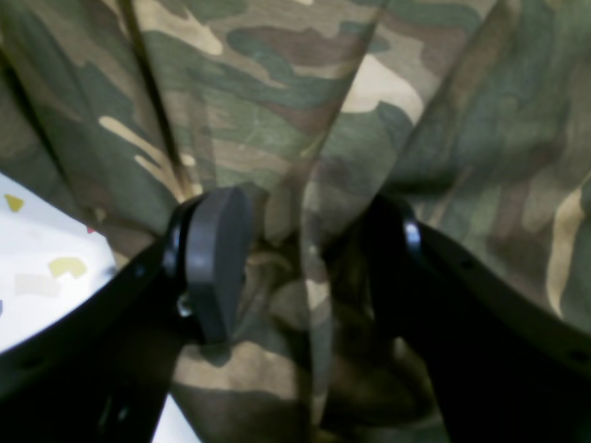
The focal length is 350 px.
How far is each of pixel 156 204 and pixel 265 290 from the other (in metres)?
0.043

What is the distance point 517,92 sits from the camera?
0.370 ft

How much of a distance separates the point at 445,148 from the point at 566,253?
58 millimetres

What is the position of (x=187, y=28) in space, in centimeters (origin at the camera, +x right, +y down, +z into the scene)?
(-3.5, -6.2, 11.3)

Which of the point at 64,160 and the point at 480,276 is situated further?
the point at 64,160

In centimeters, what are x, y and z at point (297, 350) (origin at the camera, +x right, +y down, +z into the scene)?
(0.1, 3.9, 10.6)

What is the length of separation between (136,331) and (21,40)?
3.79 inches

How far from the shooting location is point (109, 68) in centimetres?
10.8

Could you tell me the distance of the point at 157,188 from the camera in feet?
0.357

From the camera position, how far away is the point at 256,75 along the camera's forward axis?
0.113 meters

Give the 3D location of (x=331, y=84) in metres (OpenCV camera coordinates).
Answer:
(0.012, -0.045, 0.113)

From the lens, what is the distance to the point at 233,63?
11.3cm

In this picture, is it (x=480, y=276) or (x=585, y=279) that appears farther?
(x=585, y=279)

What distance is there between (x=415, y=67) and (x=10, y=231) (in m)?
0.139

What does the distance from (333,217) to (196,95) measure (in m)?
0.059

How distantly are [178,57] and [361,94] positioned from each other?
0.194ft

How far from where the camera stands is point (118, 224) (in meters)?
0.111

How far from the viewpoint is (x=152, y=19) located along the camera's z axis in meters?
0.111

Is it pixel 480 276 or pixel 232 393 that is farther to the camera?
pixel 232 393

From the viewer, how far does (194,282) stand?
8.0 centimetres

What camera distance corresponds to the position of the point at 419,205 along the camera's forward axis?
11.5 centimetres
